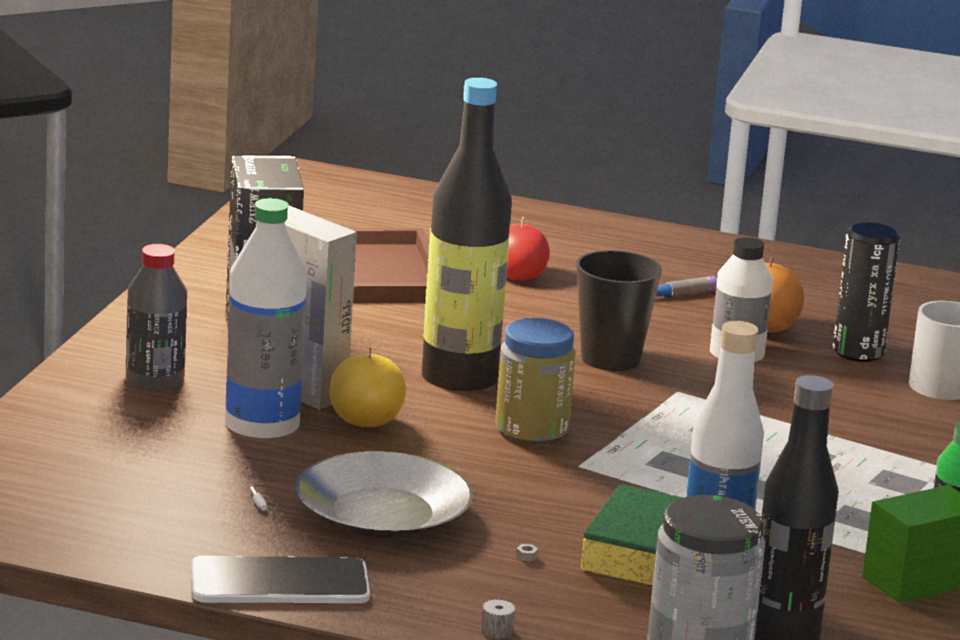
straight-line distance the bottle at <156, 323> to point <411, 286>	0.35 metres.
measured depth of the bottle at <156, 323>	2.86 metres.
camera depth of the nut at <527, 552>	2.61 metres.
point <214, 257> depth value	3.21 metres.
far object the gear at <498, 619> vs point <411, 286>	Point <411, 286>.
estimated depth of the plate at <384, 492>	2.71 metres.
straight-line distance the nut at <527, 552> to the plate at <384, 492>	0.17 metres.
